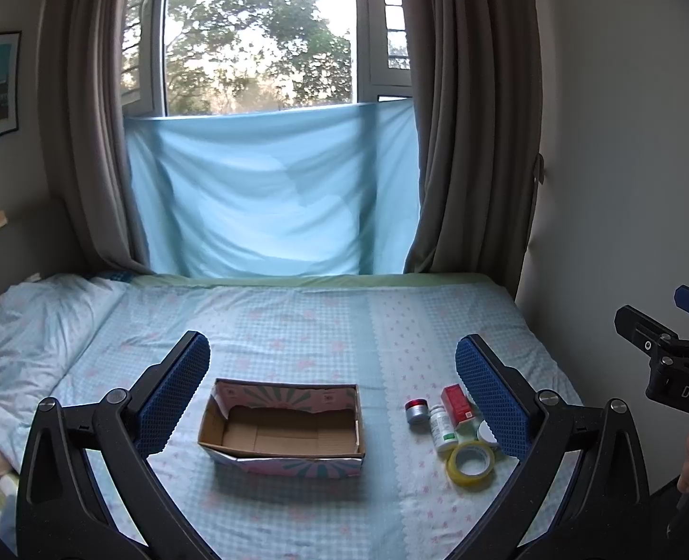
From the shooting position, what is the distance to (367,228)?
1253mm

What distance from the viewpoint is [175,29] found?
742 mm

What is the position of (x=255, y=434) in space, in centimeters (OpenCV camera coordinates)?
(-19.4, 35.1, 57.1)

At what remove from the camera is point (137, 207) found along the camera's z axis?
1065 millimetres

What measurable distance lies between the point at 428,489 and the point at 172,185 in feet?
4.632

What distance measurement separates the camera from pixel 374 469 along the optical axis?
1.684 ft

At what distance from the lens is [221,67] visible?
2.902 ft

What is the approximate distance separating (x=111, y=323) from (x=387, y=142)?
1273 mm

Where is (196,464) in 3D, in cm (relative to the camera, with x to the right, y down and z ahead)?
(-31.2, 41.0, 48.4)

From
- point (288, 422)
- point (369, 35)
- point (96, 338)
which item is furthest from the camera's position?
point (369, 35)

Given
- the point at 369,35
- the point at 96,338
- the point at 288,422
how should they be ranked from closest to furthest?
the point at 288,422
the point at 96,338
the point at 369,35

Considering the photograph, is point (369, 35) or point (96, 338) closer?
point (96, 338)

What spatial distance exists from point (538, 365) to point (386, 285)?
592 mm

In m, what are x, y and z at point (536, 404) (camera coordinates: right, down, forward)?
(0.057, 0.038, 0.067)

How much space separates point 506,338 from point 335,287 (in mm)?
607

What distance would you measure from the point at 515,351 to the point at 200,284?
1.123 m

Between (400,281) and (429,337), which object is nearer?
(429,337)

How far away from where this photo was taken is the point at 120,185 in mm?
927

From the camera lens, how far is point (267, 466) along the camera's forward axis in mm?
464

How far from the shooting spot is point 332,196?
116.2cm

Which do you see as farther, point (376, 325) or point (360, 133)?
point (360, 133)

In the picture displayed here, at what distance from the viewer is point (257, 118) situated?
0.980m

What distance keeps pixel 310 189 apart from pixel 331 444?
932 millimetres
